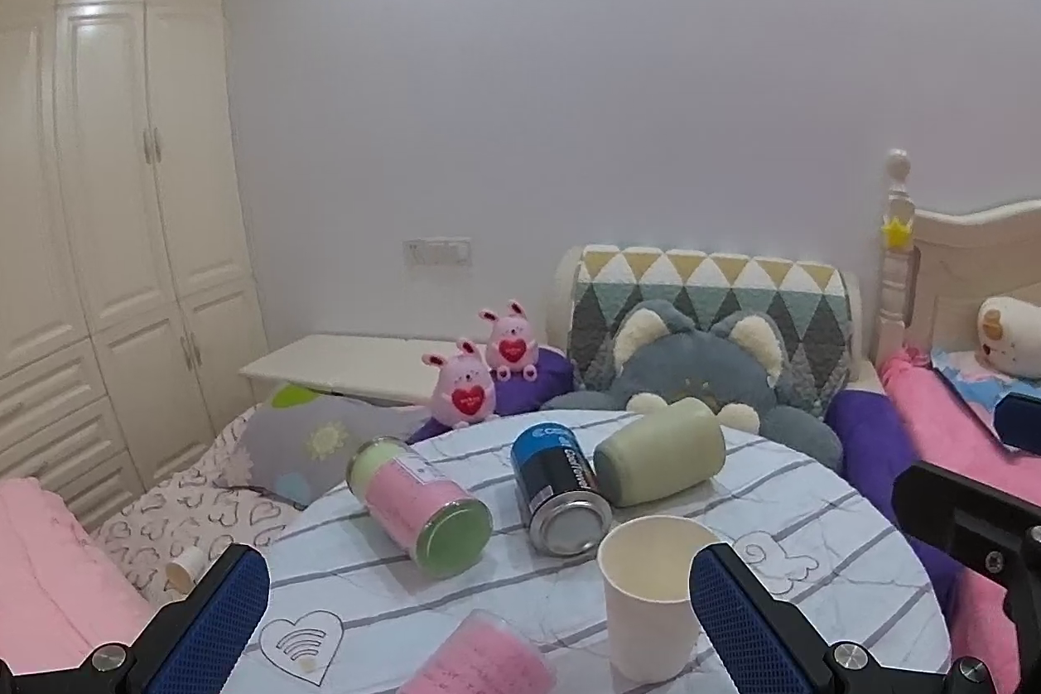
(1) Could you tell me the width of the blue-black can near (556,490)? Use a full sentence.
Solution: The estimated width of the blue-black can near (556,490) is 6.3 cm.
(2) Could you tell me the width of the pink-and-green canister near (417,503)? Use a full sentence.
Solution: The estimated width of the pink-and-green canister near (417,503) is 6.2 cm.
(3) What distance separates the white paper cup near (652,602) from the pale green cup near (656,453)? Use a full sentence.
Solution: Measured point to point, the white paper cup near (652,602) and the pale green cup near (656,453) are 20.2 cm apart.
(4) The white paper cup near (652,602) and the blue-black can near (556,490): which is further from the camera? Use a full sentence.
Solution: Checking the white paper cup near (652,602) against the blue-black can near (556,490), the farther from the camera turns out to be the blue-black can.
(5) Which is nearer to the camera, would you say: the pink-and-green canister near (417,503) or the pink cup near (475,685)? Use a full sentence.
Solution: Of the pink-and-green canister near (417,503) and the pink cup near (475,685), the camera is closer to the pink cup.
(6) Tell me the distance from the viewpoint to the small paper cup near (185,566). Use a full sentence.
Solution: Looking through the camera, the small paper cup near (185,566) is about 94.6 cm away.
